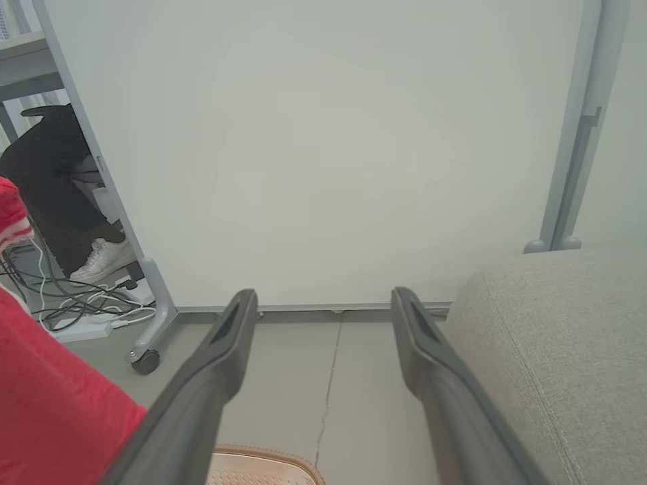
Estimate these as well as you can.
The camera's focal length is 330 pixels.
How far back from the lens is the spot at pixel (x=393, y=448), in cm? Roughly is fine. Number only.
60
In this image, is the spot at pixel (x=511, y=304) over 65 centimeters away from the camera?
No
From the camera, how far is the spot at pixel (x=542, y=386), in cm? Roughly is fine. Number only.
29
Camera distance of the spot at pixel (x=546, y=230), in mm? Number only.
745
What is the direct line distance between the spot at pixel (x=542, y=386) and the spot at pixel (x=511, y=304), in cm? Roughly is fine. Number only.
13
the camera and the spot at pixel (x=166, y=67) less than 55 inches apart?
Yes
